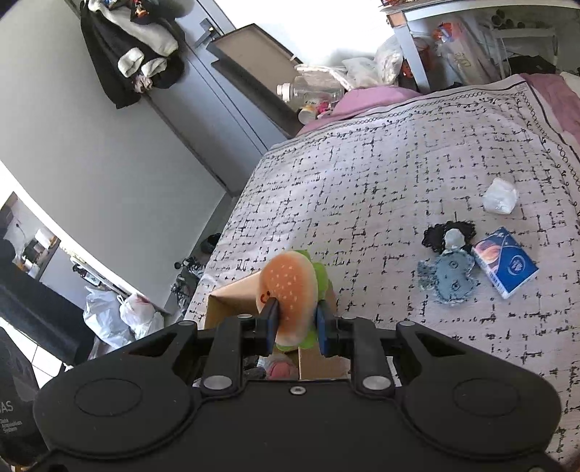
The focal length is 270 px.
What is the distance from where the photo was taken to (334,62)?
970mm

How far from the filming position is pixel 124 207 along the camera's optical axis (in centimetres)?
123.7

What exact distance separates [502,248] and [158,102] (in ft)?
5.855

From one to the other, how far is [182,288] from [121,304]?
38.8cm

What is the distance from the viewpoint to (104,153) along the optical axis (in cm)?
112.4

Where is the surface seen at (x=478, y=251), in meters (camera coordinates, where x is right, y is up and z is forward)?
(0.198, -0.013, 0.249)

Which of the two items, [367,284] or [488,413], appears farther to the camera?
[367,284]

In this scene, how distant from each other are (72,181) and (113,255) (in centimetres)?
45.1

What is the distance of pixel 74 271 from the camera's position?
1.250 m

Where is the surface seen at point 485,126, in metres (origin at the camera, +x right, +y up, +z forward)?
(0.336, 0.201, 0.367)

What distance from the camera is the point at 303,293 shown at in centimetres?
13.4

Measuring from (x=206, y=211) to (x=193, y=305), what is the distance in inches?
50.89

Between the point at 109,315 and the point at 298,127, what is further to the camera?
the point at 109,315

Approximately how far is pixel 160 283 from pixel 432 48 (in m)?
1.710

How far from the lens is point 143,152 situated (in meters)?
1.338

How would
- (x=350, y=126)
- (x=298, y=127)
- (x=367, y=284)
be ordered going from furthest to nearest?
(x=298, y=127) → (x=350, y=126) → (x=367, y=284)

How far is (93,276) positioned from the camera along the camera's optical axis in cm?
129.0

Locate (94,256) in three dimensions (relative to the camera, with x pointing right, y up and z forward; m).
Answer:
(-1.018, -0.085, 1.071)

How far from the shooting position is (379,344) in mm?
75

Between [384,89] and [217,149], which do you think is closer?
[384,89]

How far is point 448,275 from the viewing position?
26.1 cm

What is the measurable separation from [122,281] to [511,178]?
158.0 cm

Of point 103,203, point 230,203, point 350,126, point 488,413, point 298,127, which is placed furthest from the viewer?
point 230,203
